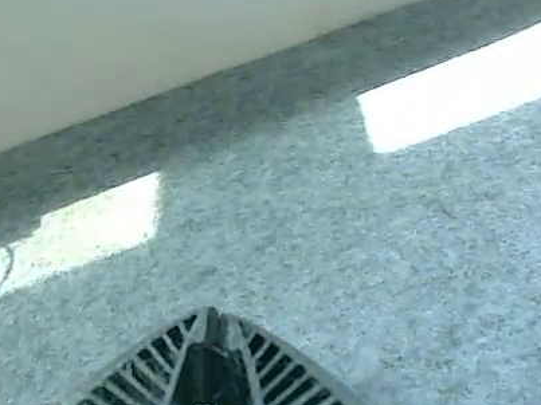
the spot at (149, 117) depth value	44.0 centimeters
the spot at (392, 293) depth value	26.6 centimeters
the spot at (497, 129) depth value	34.5 centimeters
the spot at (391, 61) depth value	43.4 centimeters
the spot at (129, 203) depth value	36.0 centimeters
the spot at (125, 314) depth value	28.8 centimeters
